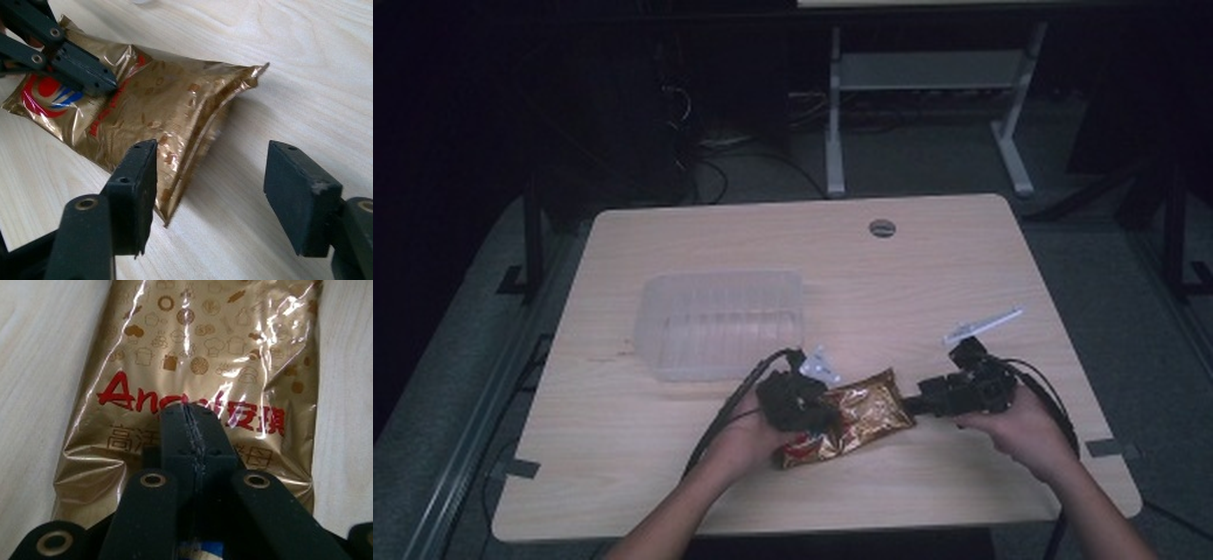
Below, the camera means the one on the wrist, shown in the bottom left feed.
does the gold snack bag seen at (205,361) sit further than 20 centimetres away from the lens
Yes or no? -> No
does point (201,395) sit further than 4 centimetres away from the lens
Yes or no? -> Yes
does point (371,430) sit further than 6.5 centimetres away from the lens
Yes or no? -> Yes
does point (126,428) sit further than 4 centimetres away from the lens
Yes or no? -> Yes
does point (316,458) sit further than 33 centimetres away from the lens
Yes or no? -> No
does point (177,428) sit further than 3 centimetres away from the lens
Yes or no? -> Yes
